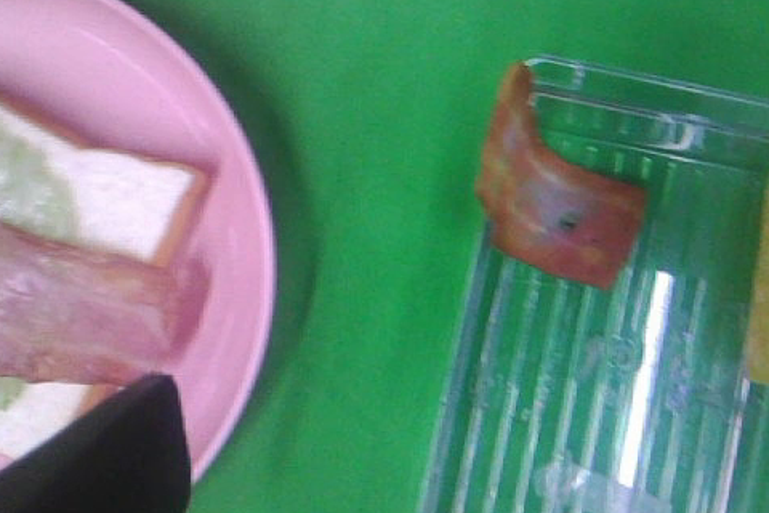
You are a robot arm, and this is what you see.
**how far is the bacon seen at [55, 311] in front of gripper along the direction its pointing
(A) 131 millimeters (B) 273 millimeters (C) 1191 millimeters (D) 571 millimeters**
A

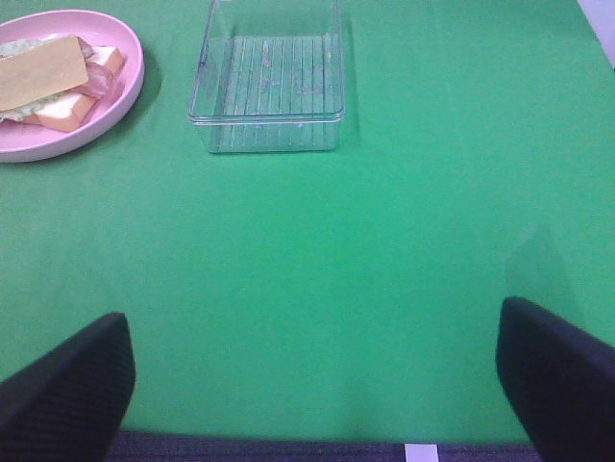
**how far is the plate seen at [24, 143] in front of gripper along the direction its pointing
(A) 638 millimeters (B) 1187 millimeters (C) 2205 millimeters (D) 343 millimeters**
D

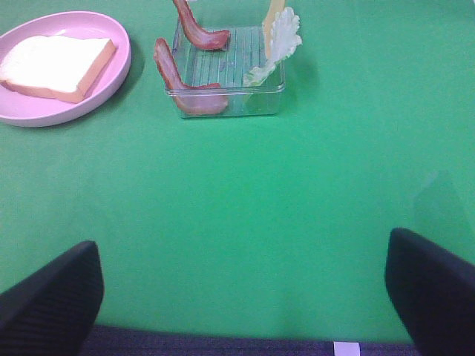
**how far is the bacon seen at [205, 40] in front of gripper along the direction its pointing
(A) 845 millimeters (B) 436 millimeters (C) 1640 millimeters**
B

